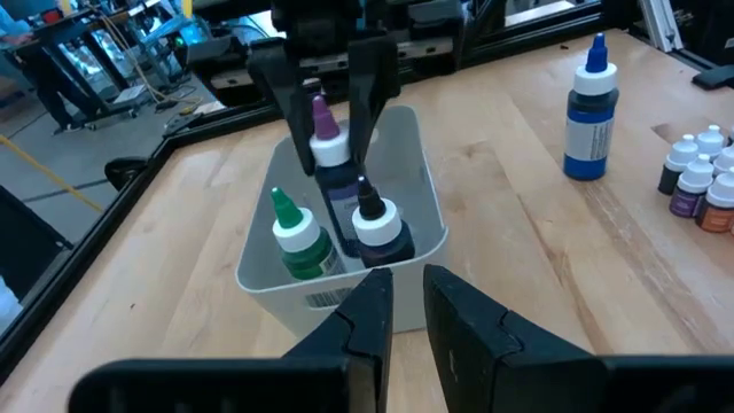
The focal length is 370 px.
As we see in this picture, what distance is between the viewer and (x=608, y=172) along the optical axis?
0.323m

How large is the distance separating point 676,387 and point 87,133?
15.174 ft

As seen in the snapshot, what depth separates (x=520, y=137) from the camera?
397 mm

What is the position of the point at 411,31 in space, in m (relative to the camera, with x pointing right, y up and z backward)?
(0.026, 0.112, -0.232)

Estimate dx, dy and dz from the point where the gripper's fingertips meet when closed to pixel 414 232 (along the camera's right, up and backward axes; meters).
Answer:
(0.030, 0.000, -0.223)

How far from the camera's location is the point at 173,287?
369mm

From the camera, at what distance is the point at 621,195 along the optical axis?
0.301m

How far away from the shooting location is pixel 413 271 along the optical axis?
8.37 inches

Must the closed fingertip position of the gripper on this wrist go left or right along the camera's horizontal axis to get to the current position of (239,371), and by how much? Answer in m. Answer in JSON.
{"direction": "left", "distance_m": 0.023}

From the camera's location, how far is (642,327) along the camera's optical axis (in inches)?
8.76

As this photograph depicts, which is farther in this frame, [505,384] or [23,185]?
[23,185]

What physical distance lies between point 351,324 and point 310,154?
175mm

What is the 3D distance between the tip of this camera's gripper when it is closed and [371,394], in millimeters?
60

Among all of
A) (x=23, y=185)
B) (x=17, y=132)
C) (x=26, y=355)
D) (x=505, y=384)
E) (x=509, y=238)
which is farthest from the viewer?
(x=17, y=132)

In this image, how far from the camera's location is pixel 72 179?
2833 millimetres

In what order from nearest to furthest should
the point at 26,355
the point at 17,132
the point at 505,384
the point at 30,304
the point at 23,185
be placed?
the point at 505,384 → the point at 26,355 → the point at 30,304 → the point at 23,185 → the point at 17,132

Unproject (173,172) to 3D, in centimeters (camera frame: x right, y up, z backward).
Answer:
(-30.1, 5.8, -56.7)

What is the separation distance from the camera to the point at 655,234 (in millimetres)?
266

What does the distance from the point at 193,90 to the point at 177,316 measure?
3.871 meters

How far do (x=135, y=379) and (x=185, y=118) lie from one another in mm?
741

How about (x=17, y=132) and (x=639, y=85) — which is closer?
(x=639, y=85)

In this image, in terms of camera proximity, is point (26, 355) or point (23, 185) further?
point (23, 185)

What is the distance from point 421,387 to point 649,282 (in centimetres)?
16.4

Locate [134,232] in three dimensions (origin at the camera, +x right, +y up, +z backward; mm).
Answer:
(-299, -28, -468)

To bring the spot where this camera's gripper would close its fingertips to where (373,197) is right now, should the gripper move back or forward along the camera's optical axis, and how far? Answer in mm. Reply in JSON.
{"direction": "forward", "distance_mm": 98}

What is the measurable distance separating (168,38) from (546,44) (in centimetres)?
440.0

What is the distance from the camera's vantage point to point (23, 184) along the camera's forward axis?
3.026m
